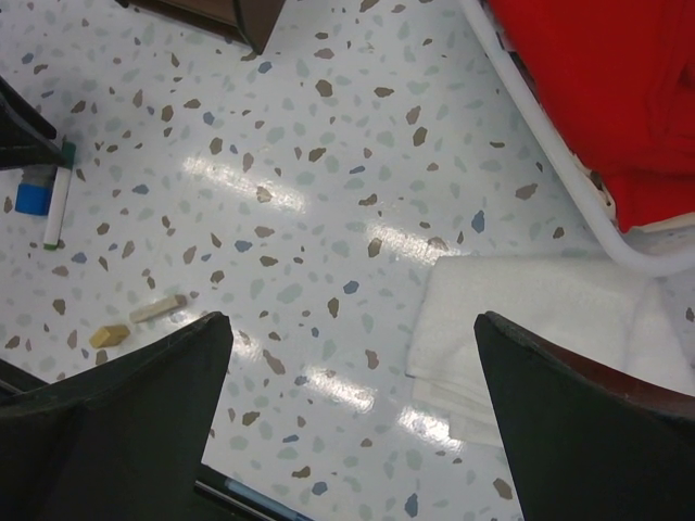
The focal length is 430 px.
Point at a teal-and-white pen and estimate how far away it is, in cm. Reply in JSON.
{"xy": [59, 198], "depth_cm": 46.9}
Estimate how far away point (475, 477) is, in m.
0.392
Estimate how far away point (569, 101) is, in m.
0.281
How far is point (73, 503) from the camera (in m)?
0.069
